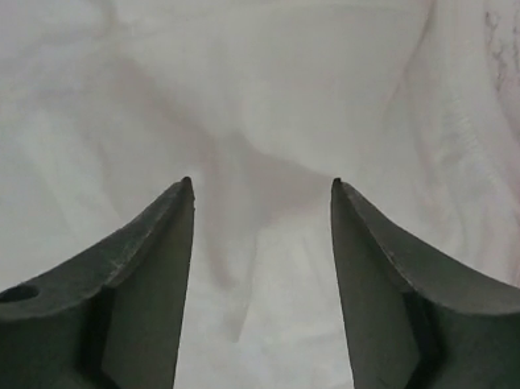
Query: What is the lateral distance, with direction, from the gripper tips to the white cloth at column 66, row 49?
Result: Close to 94 mm left.
Query: how far in front of the tool tip is the white cloth at column 66, row 49, along the approach
Result: 106 mm forward.
